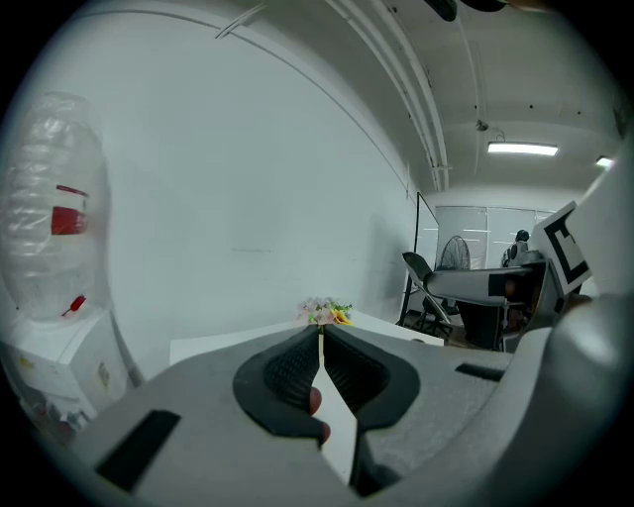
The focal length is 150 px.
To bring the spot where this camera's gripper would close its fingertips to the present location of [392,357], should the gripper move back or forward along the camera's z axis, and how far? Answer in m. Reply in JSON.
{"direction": "back", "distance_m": 0.054}

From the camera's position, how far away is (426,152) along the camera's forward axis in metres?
1.81

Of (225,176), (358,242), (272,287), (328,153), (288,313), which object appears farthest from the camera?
(358,242)

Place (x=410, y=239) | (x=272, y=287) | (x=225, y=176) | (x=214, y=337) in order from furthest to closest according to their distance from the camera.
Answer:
(x=410, y=239) > (x=272, y=287) > (x=225, y=176) > (x=214, y=337)

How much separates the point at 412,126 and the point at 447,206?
1.95m

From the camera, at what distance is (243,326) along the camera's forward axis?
54.7 cm

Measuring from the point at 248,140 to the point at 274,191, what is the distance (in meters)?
0.25

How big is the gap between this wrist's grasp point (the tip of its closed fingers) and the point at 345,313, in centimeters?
42.5

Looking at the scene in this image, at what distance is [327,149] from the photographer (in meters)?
0.81

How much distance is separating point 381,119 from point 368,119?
47.7 centimetres

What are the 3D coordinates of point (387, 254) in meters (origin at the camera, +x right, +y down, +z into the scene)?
(0.761, 0.026, 1.576)

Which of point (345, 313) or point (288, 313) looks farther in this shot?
point (288, 313)

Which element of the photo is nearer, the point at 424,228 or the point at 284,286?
the point at 284,286

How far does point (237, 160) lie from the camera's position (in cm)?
48.2

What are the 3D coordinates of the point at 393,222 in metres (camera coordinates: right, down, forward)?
(0.878, -0.359, 1.643)

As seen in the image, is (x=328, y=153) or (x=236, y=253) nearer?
(x=236, y=253)

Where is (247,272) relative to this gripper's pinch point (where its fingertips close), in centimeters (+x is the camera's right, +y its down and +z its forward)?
(-29.5, 2.7, 44.7)

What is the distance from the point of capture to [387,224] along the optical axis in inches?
59.58

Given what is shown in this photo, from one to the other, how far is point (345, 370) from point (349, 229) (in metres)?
0.98

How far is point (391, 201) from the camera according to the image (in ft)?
5.16

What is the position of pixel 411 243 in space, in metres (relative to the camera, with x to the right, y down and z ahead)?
(1.616, -0.167, 2.380)

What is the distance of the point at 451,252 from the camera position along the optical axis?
1.37 meters

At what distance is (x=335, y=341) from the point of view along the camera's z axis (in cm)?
8.8

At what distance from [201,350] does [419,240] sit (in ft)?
5.28

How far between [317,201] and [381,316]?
1578 millimetres

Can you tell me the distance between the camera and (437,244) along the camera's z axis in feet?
6.72

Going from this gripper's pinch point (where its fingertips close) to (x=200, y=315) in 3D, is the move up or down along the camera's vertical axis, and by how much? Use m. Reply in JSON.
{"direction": "down", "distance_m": 0.174}
